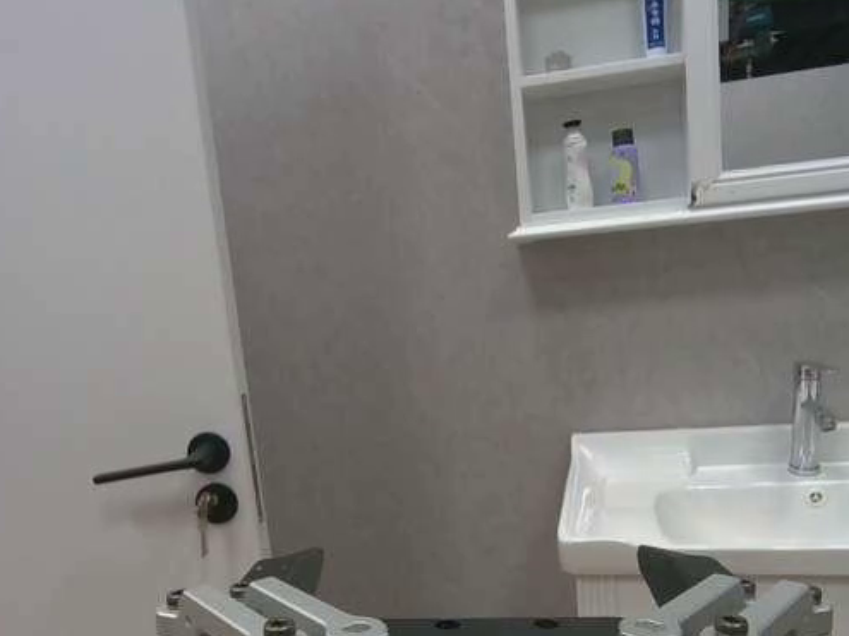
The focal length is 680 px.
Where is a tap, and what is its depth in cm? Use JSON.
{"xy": [812, 420], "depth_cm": 113.1}
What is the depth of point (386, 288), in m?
1.34
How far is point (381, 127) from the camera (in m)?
1.29
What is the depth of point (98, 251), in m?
0.80
